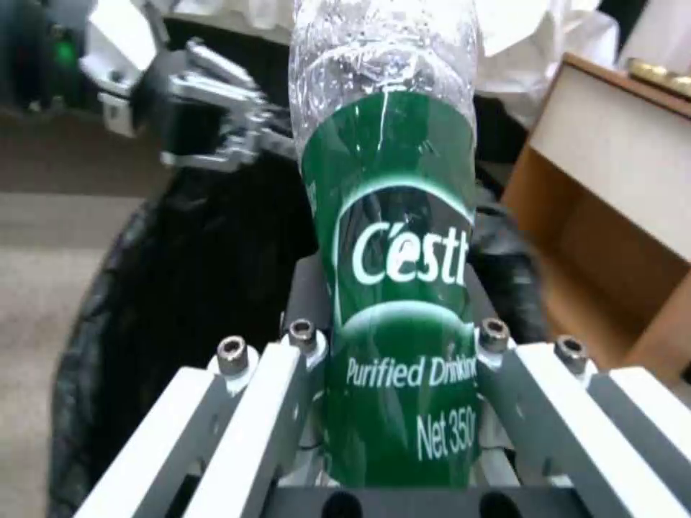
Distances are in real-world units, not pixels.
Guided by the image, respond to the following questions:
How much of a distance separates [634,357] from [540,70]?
49.7cm

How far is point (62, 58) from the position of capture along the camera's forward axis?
7.66 inches

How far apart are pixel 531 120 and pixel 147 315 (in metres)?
0.88

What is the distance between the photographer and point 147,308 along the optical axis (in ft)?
0.79

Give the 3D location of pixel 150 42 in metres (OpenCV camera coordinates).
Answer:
(-0.121, -0.101, 0.216)

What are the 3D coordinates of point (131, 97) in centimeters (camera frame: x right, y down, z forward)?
(-12.8, -7.2, 20.7)

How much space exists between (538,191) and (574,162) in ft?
0.81

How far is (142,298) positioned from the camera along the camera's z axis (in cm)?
23.8

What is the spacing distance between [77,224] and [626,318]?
1.28 m

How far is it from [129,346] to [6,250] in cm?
56.1

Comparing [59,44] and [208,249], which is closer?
[59,44]

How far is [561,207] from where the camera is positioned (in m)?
1.06

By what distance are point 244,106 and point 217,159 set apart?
0.127ft

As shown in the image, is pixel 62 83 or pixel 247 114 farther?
pixel 247 114

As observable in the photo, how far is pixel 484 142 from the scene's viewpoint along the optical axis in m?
0.97

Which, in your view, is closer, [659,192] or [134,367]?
[134,367]

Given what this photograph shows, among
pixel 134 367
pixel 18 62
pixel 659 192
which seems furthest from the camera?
pixel 659 192

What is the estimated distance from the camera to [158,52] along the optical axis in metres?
0.22

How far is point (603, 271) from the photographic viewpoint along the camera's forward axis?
38.73 inches

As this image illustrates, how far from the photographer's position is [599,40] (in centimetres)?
97.6

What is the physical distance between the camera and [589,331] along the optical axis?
81.2cm

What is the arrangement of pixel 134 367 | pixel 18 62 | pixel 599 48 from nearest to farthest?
1. pixel 18 62
2. pixel 134 367
3. pixel 599 48

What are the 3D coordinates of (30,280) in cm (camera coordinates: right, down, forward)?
(-51.0, 2.7, 56.3)
